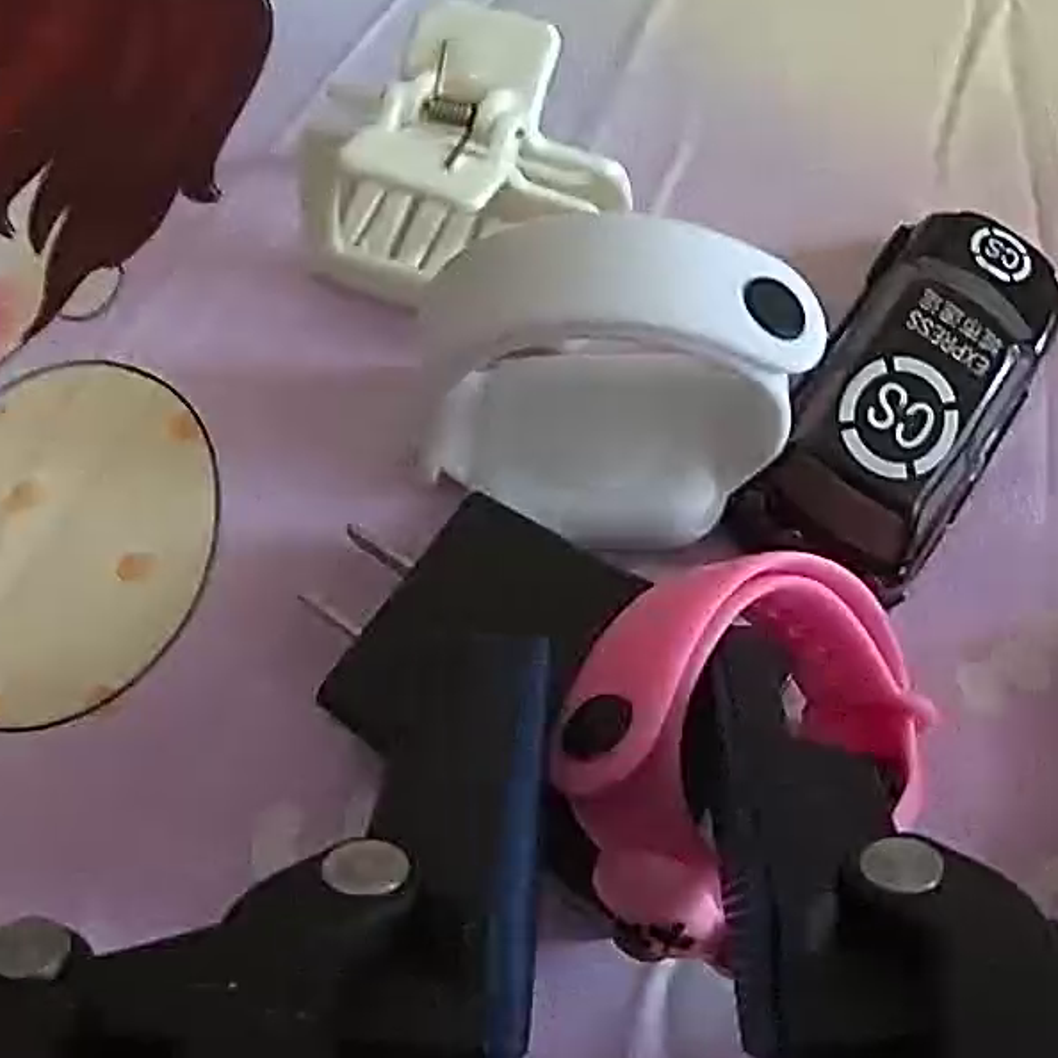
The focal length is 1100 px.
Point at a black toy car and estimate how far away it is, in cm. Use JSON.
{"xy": [909, 398], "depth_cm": 15.5}
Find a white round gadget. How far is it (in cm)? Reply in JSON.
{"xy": [642, 333], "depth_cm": 13.8}
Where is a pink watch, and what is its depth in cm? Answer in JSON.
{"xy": [622, 718], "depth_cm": 11.1}
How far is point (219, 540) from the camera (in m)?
0.165
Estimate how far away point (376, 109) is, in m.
0.156
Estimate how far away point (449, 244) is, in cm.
17.8
